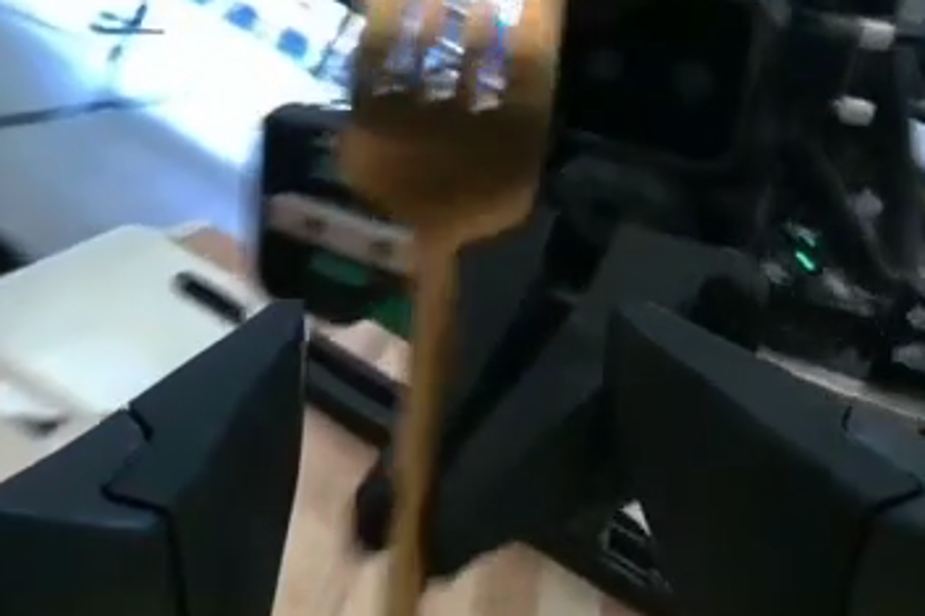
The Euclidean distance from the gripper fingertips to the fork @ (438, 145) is 1 in.
